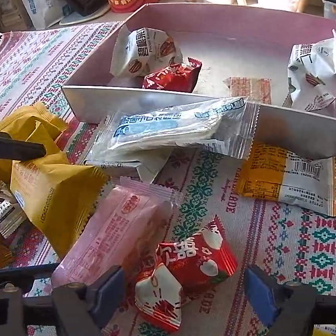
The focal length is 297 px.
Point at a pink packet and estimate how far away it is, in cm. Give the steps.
Location: (111, 238)
Edges: (87, 222), (144, 258)
Apparent size = sqrt((144 - 87)**2 + (258 - 222)**2) = 67 px
Real size ~ 4.2 cm
Distance = focal length * real size / apparent size = 297 * 4.2 / 67 = 18.6 cm
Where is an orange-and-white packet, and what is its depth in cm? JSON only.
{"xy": [289, 178], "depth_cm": 19.8}
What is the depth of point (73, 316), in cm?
7.3
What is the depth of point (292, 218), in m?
0.19
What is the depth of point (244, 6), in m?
0.30
